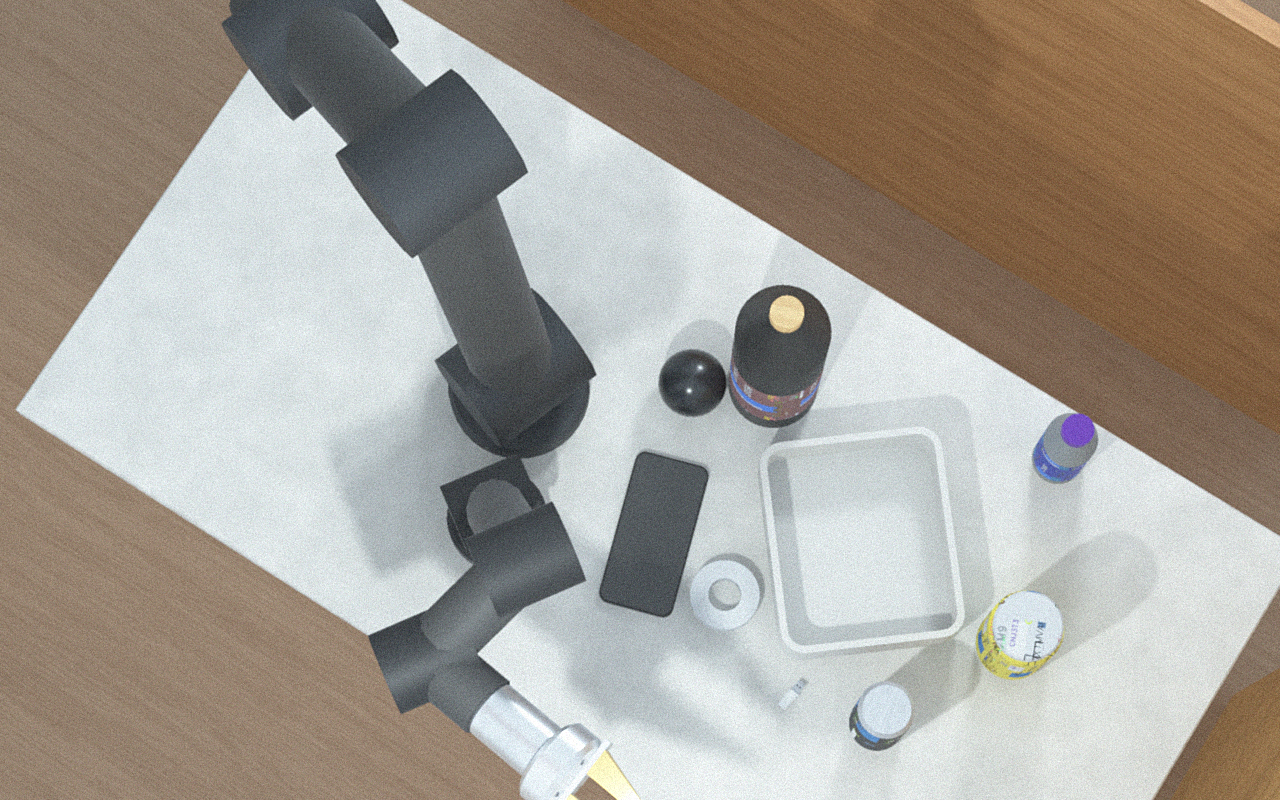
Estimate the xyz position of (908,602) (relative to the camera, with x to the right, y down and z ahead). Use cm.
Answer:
(25.9, 19.6, 302.1)

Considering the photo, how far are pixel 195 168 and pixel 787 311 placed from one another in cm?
68.8

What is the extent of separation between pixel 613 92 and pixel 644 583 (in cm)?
117.6

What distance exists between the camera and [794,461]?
304.8 centimetres

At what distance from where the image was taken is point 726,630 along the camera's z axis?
9.877 ft

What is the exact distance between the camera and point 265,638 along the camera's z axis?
12.810ft

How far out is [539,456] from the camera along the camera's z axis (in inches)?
120.19

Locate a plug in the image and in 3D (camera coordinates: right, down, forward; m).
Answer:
(791, 695), at (0.145, 0.283, 2.995)

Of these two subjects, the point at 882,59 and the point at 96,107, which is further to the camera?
the point at 96,107

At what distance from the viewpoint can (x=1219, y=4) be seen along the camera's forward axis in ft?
9.407

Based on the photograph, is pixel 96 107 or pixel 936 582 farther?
pixel 96 107

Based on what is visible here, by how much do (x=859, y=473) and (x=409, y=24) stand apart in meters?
0.639

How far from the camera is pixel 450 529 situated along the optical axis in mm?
3005

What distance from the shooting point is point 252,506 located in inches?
119.82

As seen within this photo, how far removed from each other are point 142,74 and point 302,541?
120.1 cm

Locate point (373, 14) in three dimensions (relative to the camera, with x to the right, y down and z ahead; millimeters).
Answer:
(-227, -329, 2669)

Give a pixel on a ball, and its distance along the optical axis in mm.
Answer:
(692, 382), 3000 mm

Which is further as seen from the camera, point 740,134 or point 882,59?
point 740,134

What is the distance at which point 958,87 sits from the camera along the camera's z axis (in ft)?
11.392
